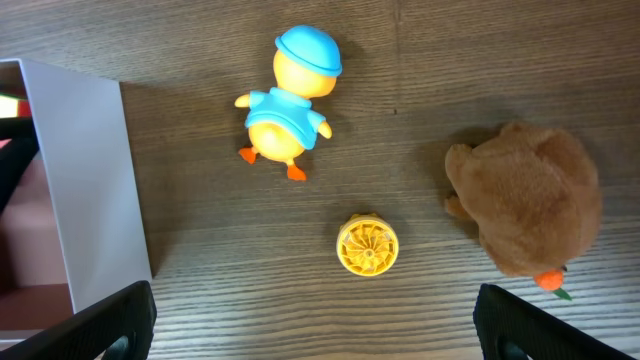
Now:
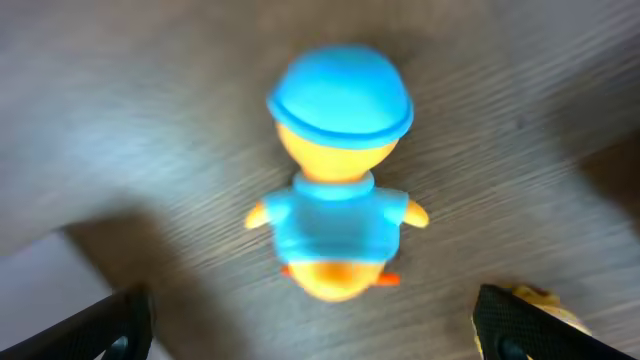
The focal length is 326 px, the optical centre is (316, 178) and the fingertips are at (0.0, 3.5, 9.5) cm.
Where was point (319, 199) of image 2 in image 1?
[280, 99]
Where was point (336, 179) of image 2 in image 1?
[293, 90]
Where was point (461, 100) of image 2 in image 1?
[369, 88]
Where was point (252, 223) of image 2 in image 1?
[239, 103]
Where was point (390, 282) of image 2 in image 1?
[299, 177]
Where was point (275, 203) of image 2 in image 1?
[256, 94]
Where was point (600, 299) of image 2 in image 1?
[415, 237]
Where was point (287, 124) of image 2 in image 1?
[282, 50]
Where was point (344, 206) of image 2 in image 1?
[291, 107]
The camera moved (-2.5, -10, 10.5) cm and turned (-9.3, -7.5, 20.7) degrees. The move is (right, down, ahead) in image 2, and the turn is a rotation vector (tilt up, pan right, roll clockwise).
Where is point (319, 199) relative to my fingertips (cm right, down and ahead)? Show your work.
Match in image 1: (280, 99)
Lens distortion: small
Without the rotation = (280, 99) rotated by (9.3, 7.5, -20.7) degrees = (285, 54)
Disparity in y = 54 - 199 = -145 px
Pixels from centre = 54 - 178 = -124 px
Depth = (focal length * move down - pixels from centre * move ahead) / disparity = (326 * (-10) - (-124) * 10.5) / (-145) = (-3260 - (-1302)) / (-145) = -1958 / (-145) = 13.5 cm
Right of the camera = (x - centre x) * depth / focal length = (319 - 316) * 13.5 / 326 = 0.1 cm
Down from the camera = (y - centre y) * depth / focal length = (199 - 178) * 13.5 / 326 = 0.9 cm
From the fingertips = (right, down, depth) - fingertips = (0.1, 0.9, 13.5) - (0.0, 3.5, 9.5) = (0.1, -2.6, 4.0) cm
Is that point where the fingertips would close? no
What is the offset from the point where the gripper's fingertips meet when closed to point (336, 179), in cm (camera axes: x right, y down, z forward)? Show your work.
Match in image 1: (293, 90)
Lens distortion: small
Without the rotation = (293, 90) rotated by (9.3, 7.5, -20.7) degrees = (294, 39)
Disparity in y = 39 - 179 = -140 px
Pixels from centre = 39 - 178 = -139 px
Depth = (focal length * move down - pixels from centre * move ahead) / disparity = (326 * (-10) - (-139) * 10.5) / (-140) = (-3260 - (-1459.5)) / (-140) = -1800.5 / (-140) = 12.9 cm
Right of the camera = (x - centre x) * depth / focal length = (336 - 316) * 12.9 / 326 = 0.8 cm
Down from the camera = (y - centre y) * depth / focal length = (179 - 178) * 12.9 / 326 = 0.0 cm
From the fingertips = (right, down, depth) - fingertips = (0.8, 0.0, 12.9) - (0.0, 3.5, 9.5) = (0.8, -3.5, 3.4) cm
Is that point where the fingertips would close? no
